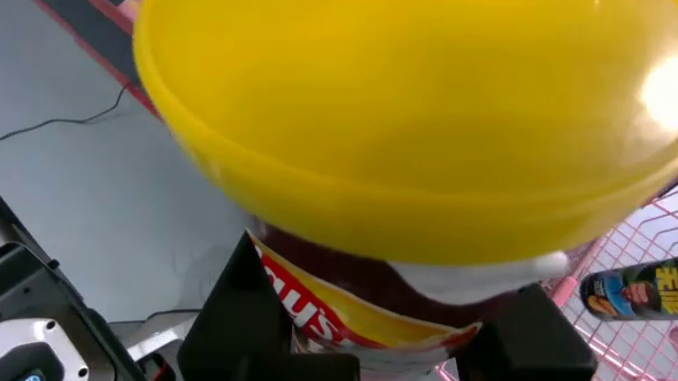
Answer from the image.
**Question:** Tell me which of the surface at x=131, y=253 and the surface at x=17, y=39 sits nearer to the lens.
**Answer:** The surface at x=131, y=253

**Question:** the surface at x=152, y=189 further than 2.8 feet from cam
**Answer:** Yep

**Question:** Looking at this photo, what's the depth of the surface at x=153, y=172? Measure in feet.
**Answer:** About 4.3 feet

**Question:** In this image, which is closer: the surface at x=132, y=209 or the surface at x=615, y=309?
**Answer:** The surface at x=615, y=309

